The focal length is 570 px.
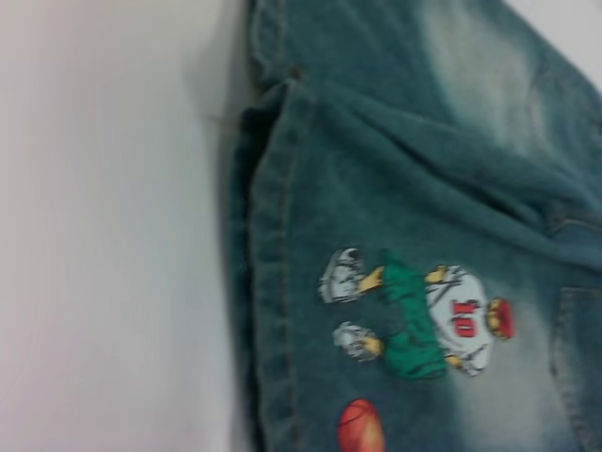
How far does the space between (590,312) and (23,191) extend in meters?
0.383

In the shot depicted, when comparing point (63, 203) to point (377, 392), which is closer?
point (63, 203)

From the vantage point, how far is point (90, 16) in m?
0.189

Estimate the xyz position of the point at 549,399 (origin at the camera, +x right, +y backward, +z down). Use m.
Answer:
(0.156, -0.353, 0.104)

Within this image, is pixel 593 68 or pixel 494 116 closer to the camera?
pixel 494 116

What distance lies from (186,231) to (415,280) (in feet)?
0.407

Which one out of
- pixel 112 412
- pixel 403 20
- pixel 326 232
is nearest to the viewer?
pixel 112 412

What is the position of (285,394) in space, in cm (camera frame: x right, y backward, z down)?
(-0.3, -20.2, 5.8)

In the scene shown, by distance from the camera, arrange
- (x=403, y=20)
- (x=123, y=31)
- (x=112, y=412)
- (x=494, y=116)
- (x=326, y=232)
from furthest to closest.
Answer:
(x=494, y=116), (x=403, y=20), (x=326, y=232), (x=123, y=31), (x=112, y=412)

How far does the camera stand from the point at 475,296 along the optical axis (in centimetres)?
31.9

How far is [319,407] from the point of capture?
210mm

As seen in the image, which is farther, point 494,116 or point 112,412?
point 494,116

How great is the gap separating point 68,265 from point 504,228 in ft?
0.805

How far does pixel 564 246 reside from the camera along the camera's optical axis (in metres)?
0.371

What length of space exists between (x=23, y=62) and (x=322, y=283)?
125 millimetres

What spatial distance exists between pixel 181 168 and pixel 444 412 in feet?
0.532

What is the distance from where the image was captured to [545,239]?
35.4 centimetres

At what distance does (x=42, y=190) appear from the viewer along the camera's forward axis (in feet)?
0.547

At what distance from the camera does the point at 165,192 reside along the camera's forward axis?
195 mm

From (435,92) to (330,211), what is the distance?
0.140 m

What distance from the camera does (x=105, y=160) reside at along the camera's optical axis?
0.598 feet

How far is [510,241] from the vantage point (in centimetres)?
34.1

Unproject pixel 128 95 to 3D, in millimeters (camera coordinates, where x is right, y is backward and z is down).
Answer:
(-56, -193, -45)
